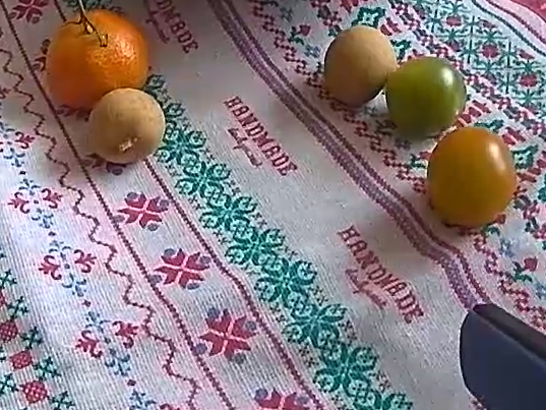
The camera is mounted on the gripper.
If the tan ball's image x-coordinate (increasing rightward) were mistakenly reported using the orange-yellow fruit at (469, 175)'s, would the value be too large or too small?

too large

Taking the top-left corner as the origin, which would have the maximum y pixel coordinate, the mandarin at (98, 59) or the orange-yellow fruit at (469, 175)?

the orange-yellow fruit

If the orange-yellow fruit at (469, 175) is nudged a bit to the left in the camera view, does the horizontal gap between it and the tan ball shrink?

yes

If a divider is placed between the mandarin at (98, 59) and the green fruit at (425, 98), on which side of it in the image does the green fruit at (425, 98) end up, right or left?

right

